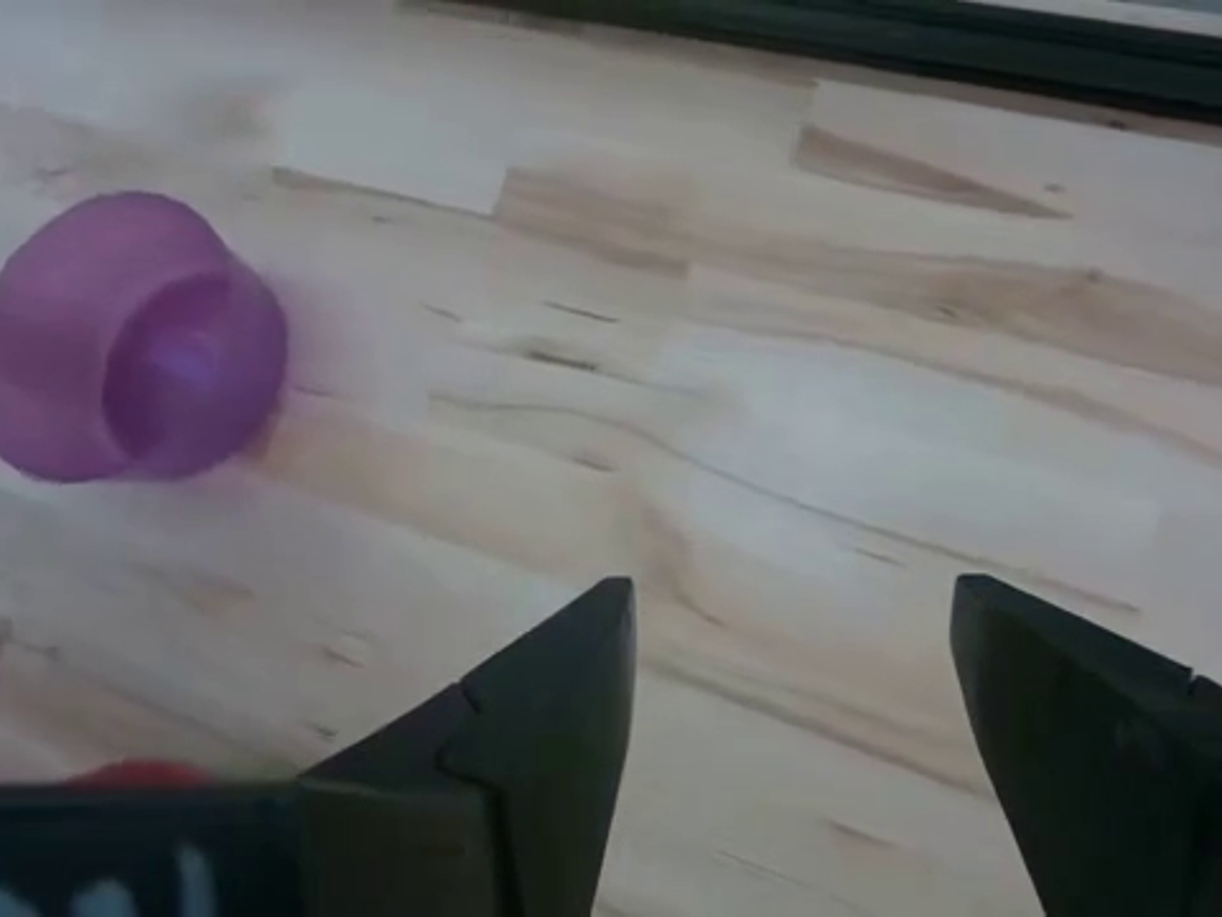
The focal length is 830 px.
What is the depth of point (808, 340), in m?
0.307
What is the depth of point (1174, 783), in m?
0.062
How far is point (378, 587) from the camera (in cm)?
31.8
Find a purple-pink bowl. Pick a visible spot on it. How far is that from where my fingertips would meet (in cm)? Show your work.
Where the fingertips would meet: at (794, 603), depth ≈ 10.9 cm
Purple-pink bowl: at (133, 334), depth ≈ 34.7 cm
Ahead = object depth − fingertip depth = 34.7 − 10.9 = 23.8 cm
Right of the fingertips ≈ -25.7 cm
Down from the fingertips ≈ -7.3 cm
Distance = √(ahead² + right² + down²) = √(23.8² + (-25.7)² + (-7.3)²) = 35.8 cm
